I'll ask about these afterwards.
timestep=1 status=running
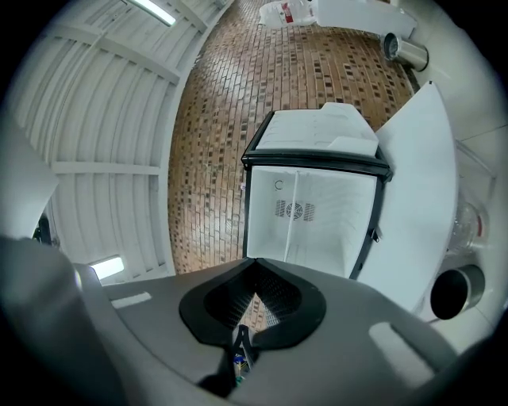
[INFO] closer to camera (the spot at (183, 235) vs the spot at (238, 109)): spot at (238, 109)
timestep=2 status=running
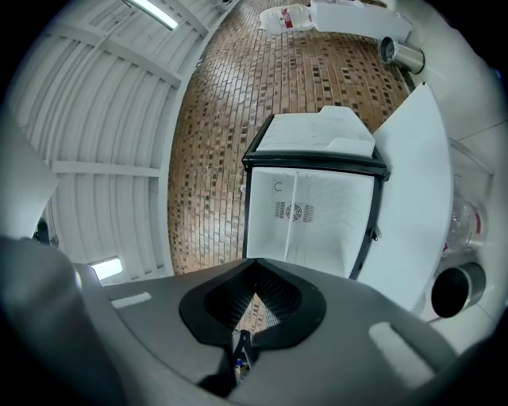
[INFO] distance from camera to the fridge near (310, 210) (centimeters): 56.1
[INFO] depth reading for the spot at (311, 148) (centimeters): 32.5
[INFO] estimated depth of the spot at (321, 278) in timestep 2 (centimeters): 6.7
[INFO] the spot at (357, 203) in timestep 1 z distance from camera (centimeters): 37.5
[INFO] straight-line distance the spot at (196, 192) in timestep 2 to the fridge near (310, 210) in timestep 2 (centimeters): 95.9
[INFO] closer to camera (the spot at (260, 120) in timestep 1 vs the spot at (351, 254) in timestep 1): spot at (351, 254) in timestep 1
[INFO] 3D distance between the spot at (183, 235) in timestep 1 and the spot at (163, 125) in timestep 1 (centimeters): 149.9
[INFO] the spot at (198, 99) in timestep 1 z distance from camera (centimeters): 96.5
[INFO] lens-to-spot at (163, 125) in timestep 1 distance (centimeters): 124.1
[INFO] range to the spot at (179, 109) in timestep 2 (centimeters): 114.1
